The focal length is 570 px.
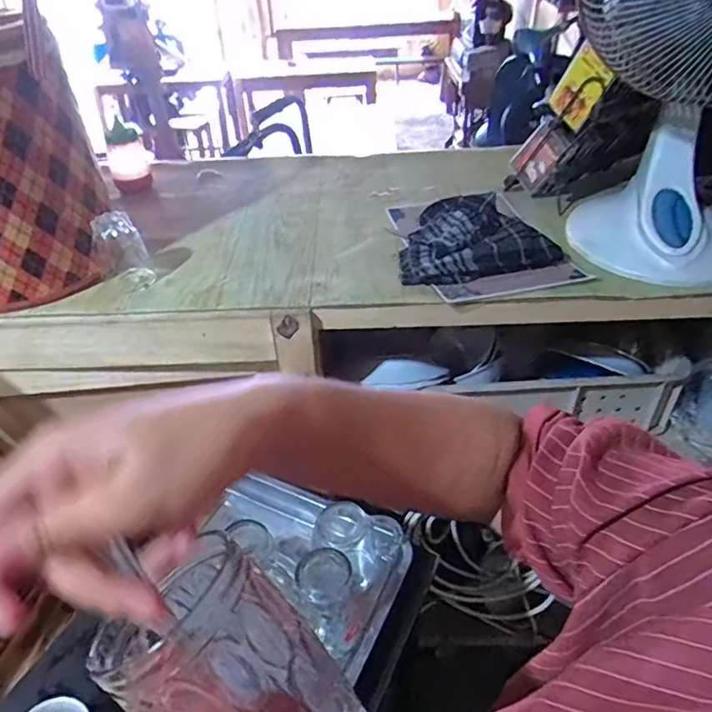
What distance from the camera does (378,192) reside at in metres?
1.054

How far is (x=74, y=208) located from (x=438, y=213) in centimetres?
52.0

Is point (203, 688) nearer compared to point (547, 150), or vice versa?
point (203, 688)

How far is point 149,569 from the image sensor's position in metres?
0.230

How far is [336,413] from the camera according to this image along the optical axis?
0.985ft

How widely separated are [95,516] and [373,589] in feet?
2.126

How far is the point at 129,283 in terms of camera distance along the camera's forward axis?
818 millimetres

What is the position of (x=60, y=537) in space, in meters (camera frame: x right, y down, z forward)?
(-0.110, 0.068, 0.212)

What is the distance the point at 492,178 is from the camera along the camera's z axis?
1.060 metres

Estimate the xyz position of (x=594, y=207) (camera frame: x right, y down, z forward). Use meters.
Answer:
(0.385, -0.240, 0.917)

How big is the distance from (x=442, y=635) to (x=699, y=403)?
816 mm

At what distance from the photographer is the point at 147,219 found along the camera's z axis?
105.9 cm

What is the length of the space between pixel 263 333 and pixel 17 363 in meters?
0.353

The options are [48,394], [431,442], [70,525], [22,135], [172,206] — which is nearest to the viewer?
[70,525]

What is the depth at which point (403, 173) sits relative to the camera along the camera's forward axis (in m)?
1.090

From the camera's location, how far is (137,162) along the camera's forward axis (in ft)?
3.622

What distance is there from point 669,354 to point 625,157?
1.207 ft

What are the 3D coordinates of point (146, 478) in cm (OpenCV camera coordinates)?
(-8.2, 4.8, 22.2)

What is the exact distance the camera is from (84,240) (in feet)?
2.564

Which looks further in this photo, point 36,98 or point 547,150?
point 547,150

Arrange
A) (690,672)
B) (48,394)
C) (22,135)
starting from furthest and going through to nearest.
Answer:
(48,394)
(22,135)
(690,672)

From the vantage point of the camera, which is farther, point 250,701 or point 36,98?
point 36,98

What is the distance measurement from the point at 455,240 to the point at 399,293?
0.123m
